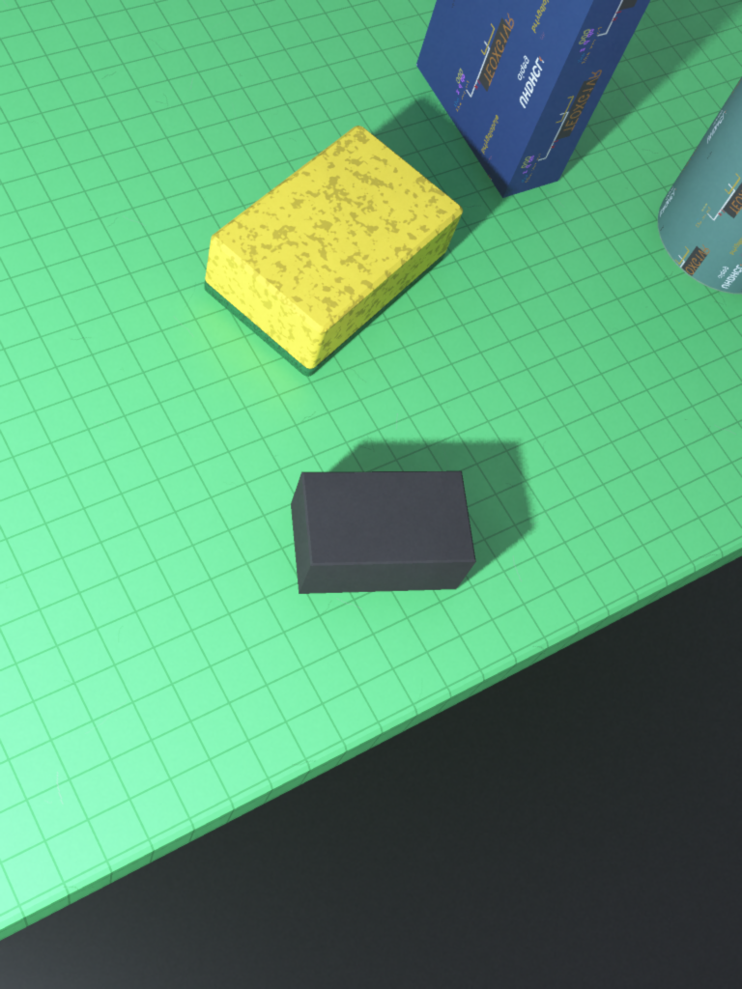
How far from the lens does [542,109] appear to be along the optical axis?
0.584 m

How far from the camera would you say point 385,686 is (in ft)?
1.680

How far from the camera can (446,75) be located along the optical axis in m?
0.646

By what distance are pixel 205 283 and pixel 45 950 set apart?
71.0 cm

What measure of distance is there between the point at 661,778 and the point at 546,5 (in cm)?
87.2

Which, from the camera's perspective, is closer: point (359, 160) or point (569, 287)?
point (359, 160)

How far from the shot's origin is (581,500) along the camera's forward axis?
22.47 inches

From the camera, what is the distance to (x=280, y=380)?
566 millimetres

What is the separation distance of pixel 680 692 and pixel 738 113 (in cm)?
82.1

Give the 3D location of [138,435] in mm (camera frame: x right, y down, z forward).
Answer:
(-101, -26, 539)

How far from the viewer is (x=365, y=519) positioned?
50.7 centimetres

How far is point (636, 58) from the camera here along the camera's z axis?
70.8 centimetres

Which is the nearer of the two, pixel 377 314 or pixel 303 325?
pixel 303 325

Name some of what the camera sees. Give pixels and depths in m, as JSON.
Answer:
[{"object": "box", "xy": [381, 531], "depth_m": 0.506}]

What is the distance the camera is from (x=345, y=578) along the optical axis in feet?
1.674

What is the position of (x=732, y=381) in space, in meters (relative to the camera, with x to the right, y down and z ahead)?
(0.181, -0.057, 0.620)

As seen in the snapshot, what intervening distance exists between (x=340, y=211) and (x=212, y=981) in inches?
29.75
